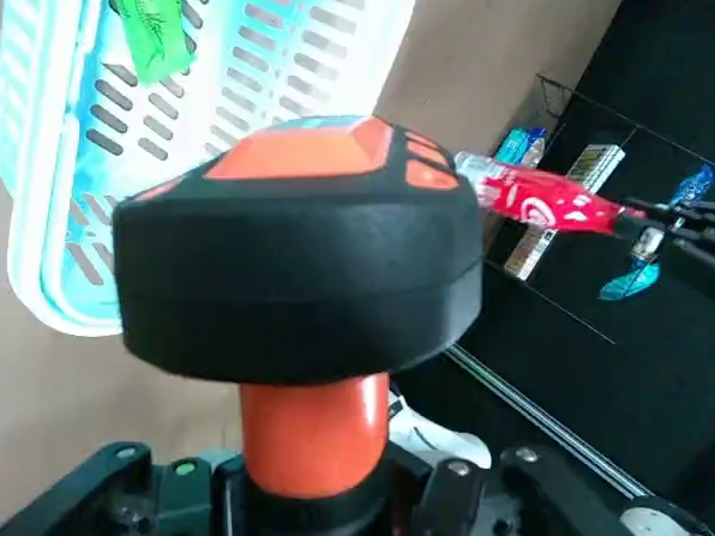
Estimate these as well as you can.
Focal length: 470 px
depth at the scanner at (302, 268): 6.8 centimeters
distance from camera to the point at (330, 156): 8.9 centimeters
the scanner at (302, 268) ↔ the point at (37, 524) distance: 7.0 centimeters
the point at (110, 256) z-depth: 36.4 centimeters
greater camera distance (the point at (702, 56), the point at (37, 524)): The point at (702, 56)
range the point at (702, 56) to the point at (461, 519): 125.9 centimeters
depth to the point at (504, 492): 10.5 centimeters
the point at (370, 97) minus the point at (461, 519) depth: 30.8 centimeters
